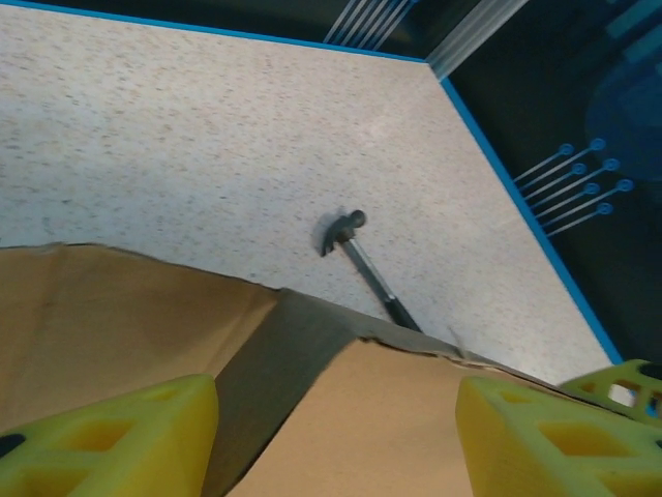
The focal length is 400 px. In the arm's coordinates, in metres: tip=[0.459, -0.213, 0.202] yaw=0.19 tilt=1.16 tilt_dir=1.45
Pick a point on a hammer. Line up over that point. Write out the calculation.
Hammer: at (341, 232)
Going straight down, the gripper lands at: (145, 461)
Offset right in the picture ≈ 0.122 m
Offset up in the picture ≈ 0.196 m
Picture right, in the arm's axes = (cos(yaw), sin(yaw)) = (cos(0.19), sin(0.19)) = (0.982, 0.189)
Picture up, in the arm's axes = (-sin(yaw), cos(yaw)) = (-0.189, 0.982)
Move = offset right × picture right + offset up × picture up = 0.122 × (0.982, 0.189) + 0.196 × (-0.189, 0.982) = (0.083, 0.216) m
Target = tip + move = (0.459, -0.213) + (0.083, 0.216) = (0.542, 0.003) m
Length of the move = √(0.083² + 0.216²) = 0.231 m
Lined up before the move (within 0.02 m)? 0.231 ≥ 0.02, so no
